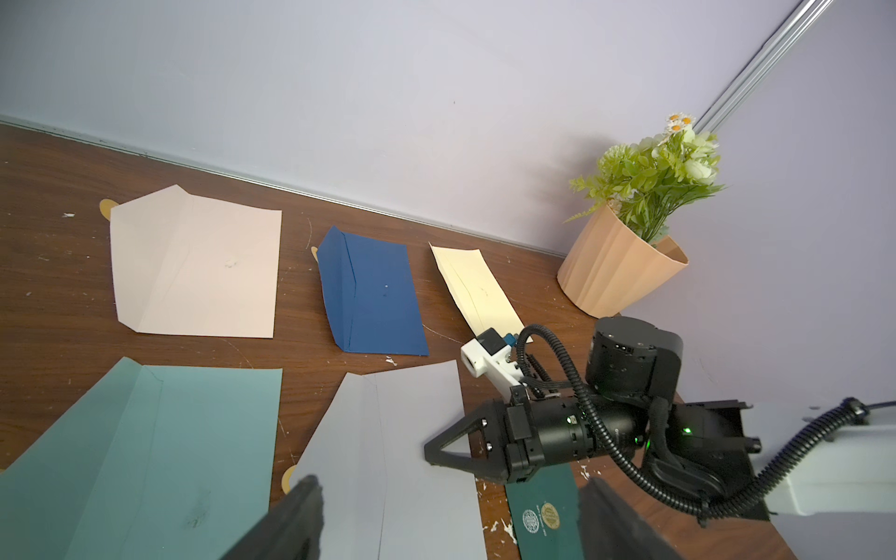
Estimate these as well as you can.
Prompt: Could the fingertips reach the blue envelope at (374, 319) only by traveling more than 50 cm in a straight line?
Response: no

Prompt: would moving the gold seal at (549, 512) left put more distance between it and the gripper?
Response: no

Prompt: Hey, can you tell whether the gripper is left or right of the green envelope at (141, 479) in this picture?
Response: right

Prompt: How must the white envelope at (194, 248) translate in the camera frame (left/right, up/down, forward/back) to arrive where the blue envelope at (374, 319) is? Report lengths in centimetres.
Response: right 20.6 cm; down 8.3 cm; forward 4.4 cm

